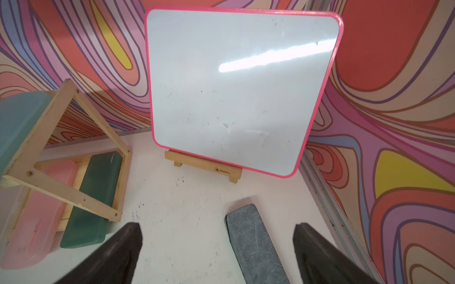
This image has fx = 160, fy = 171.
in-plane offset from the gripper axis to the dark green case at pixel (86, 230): 26.4cm to the left and 19.6cm down
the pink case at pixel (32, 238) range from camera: 31.3cm
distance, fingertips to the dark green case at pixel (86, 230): 35.8cm
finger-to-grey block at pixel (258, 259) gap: 24.9cm
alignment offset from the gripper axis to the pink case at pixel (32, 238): 37.1cm to the left and 21.1cm down
